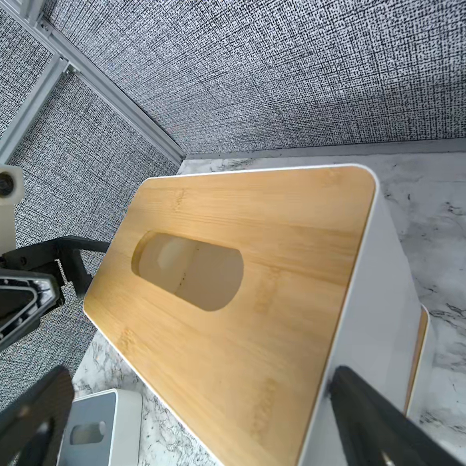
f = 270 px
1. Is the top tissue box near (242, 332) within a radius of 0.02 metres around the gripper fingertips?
No
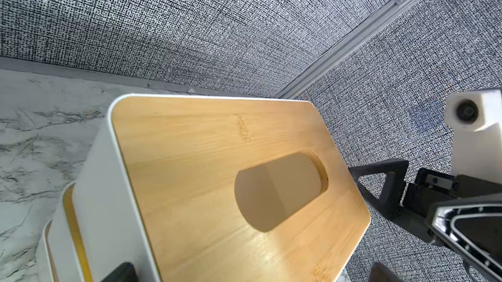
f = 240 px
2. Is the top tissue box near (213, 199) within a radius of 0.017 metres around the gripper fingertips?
No
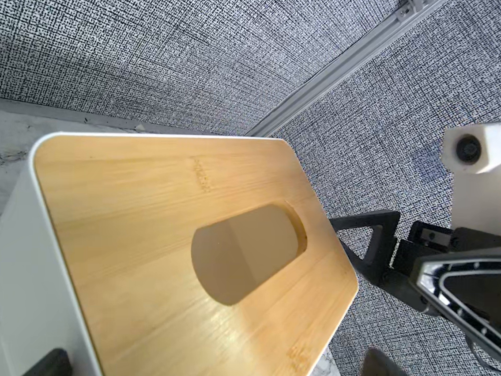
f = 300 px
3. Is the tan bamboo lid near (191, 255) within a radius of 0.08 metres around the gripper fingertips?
Yes
